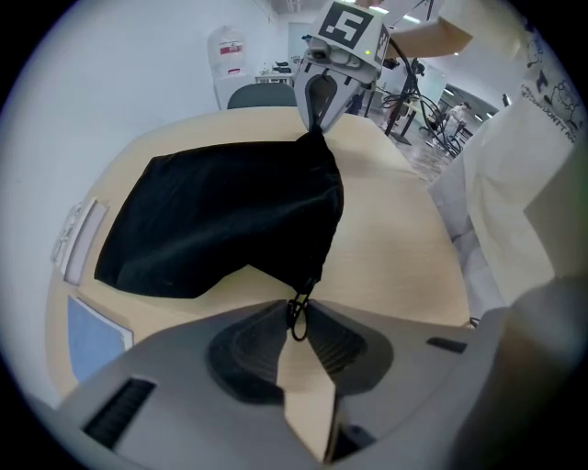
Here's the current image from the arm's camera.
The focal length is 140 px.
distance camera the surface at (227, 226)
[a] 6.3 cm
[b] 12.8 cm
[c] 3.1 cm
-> b
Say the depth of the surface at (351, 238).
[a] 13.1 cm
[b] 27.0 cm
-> a
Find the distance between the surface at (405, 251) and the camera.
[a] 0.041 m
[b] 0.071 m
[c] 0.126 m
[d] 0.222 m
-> c
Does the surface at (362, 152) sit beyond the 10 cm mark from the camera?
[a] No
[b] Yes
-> b
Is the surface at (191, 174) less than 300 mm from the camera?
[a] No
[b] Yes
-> b
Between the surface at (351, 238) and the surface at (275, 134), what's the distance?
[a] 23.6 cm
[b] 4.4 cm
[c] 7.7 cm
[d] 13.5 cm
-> a
